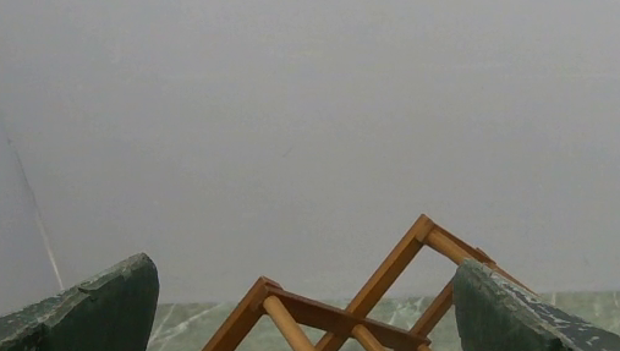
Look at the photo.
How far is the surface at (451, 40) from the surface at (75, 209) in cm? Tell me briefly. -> Roughly 48.8 cm in a straight line.
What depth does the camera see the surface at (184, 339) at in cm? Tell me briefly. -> Maybe 65.5 cm.
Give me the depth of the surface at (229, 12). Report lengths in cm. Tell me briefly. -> The camera is 54.6 cm from the surface at (229, 12).
